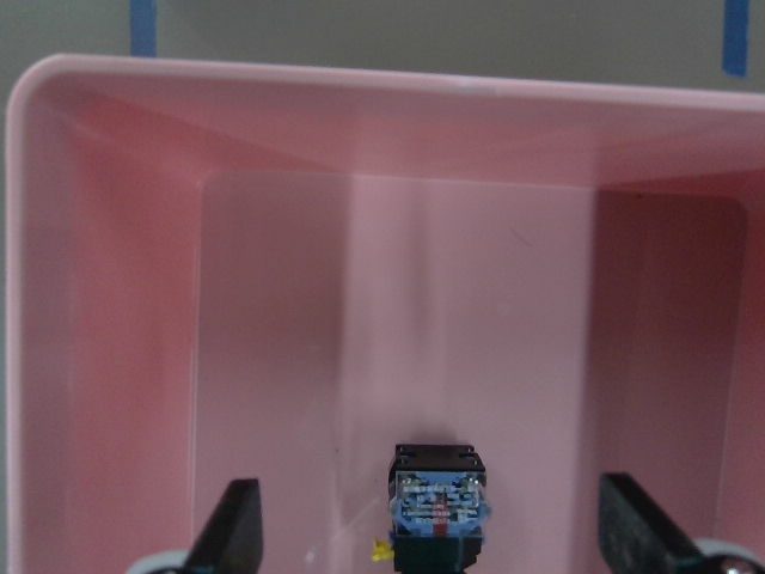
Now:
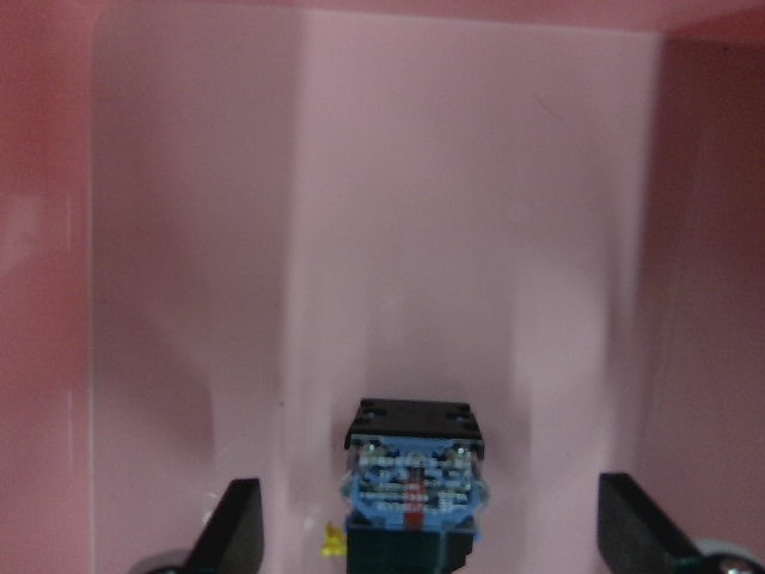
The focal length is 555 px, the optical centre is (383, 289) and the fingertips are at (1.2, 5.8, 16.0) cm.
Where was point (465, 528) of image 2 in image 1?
[476, 534]
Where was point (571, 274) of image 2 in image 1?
[543, 352]
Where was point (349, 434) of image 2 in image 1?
[393, 471]
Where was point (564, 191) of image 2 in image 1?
[535, 294]
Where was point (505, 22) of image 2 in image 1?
[488, 181]
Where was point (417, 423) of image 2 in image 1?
[440, 462]
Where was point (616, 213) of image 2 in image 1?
[572, 308]
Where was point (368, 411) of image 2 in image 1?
[404, 454]
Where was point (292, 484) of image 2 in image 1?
[345, 510]
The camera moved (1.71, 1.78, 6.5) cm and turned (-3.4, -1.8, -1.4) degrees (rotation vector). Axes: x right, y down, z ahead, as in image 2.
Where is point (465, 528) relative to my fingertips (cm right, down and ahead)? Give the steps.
Match in image 1: (476, 534)
Lens distortion: small
Corrected for the turn = (476, 534) rotated by (3.4, 1.8, 1.4) degrees = (486, 499)
Disparity in y = 499 - 528 = -29 px
Pixels from centre = 499 - 289 = 210 px
Depth = (focal length × move down - pixels from centre × move ahead) / disparity = (555 × 1.78 - 210 × 6.5) / (-29) = (987.9 - 1365) / (-29) = -377.1 / (-29) = 13.0 cm
Right of the camera = (x - centre x) × depth / focal length = (465 - 383) × 13.0 / 555 = 1.9 cm
Down from the camera = (y - centre y) × depth / focal length = (528 - 289) × 13.0 / 555 = 5.6 cm
From the fingertips = (right, down, depth) - fingertips = (1.9, 5.6, 13.0) - (1.2, 5.8, 16.0) = (0.7, -0.2, -3.0) cm
Would the fingertips close on that exact spot? maybe
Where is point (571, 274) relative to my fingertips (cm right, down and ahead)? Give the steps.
Match in image 1: (543, 352)
Lens distortion: small
Corrected for the turn = (543, 352) rotated by (3.4, 1.8, 1.4) degrees = (560, 323)
Disparity in y = 323 - 274 = 49 px
Pixels from centre = 323 - 289 = 34 px
Depth = (focal length × move down - pixels from centre × move ahead) / disparity = (555 × 1.78 - 34 × 6.5) / 49 = (987.9 - 221) / 49 = 766.9 / 49 = 15.7 cm
Right of the camera = (x - centre x) × depth / focal length = (571 - 383) × 15.7 / 555 = 5.3 cm
Down from the camera = (y - centre y) × depth / focal length = (274 - 289) × 15.7 / 555 = -0.4 cm
From the fingertips = (right, down, depth) - fingertips = (5.3, -0.4, 15.7) - (1.2, 5.8, 16.0) = (4.1, -6.2, -0.3) cm
Would the fingertips close on that exact spot? no
